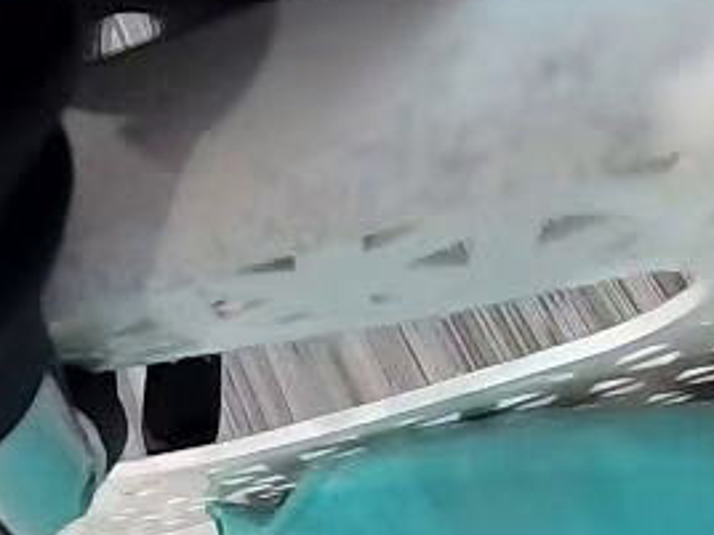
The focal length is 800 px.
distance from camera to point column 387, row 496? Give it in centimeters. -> 15.6 cm
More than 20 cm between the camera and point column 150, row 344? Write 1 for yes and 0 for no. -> 0
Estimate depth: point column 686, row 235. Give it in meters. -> 0.095 m
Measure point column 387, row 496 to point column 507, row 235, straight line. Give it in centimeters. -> 8.9 cm
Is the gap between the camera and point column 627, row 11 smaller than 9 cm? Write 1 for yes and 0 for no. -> 1
